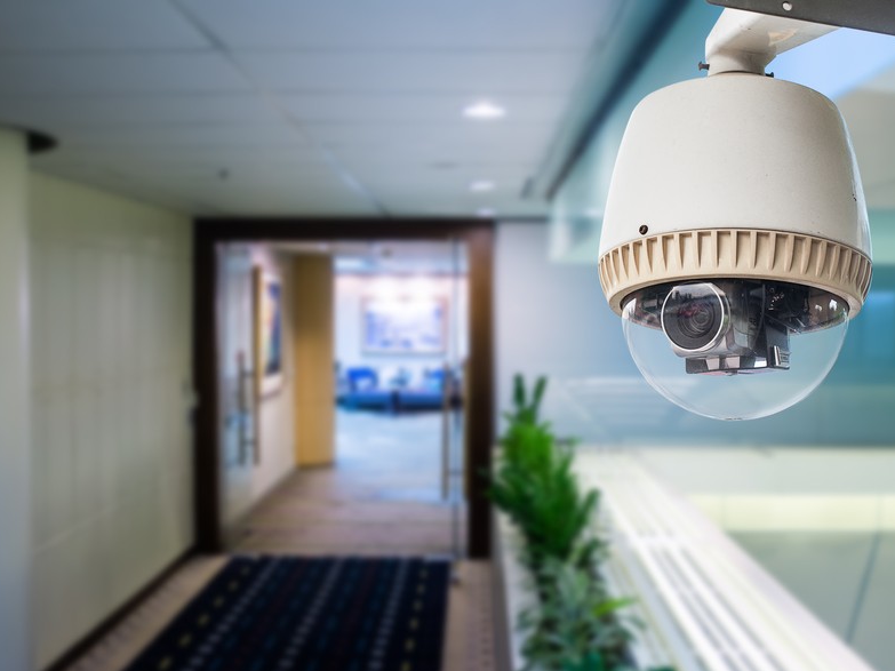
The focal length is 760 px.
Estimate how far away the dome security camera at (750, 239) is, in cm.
42.5
